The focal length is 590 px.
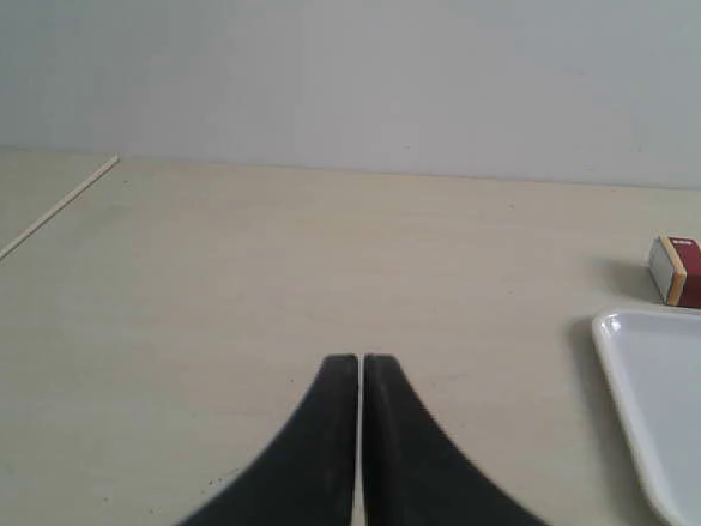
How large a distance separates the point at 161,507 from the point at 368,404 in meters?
0.261

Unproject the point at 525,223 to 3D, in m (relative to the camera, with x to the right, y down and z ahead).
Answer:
(0.173, -0.039, 0.581)

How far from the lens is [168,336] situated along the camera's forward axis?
1.425ft

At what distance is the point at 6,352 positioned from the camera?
1.377ft

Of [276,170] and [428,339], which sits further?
[276,170]

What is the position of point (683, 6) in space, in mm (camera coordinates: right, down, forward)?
(313, -241, 546)

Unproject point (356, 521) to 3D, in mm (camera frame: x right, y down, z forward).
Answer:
(3, 131, 307)

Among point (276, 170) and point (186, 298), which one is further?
point (276, 170)

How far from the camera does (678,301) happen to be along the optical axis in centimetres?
46.4

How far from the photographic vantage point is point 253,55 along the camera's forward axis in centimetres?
61.9

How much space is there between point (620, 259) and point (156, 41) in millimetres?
511

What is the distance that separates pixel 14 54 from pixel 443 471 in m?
0.735

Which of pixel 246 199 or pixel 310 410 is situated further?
pixel 246 199

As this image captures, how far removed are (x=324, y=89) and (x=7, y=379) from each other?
40.3cm

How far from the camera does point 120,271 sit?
0.506m

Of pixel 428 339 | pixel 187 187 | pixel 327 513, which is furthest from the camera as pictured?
pixel 187 187

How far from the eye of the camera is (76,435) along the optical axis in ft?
1.173

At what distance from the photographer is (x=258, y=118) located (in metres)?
0.660

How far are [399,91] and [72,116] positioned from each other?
0.380m

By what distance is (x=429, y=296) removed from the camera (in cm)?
47.5

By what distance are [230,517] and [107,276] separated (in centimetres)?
47.6

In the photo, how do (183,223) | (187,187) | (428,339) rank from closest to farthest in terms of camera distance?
(428,339) < (183,223) < (187,187)

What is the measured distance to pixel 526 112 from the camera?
62.1cm
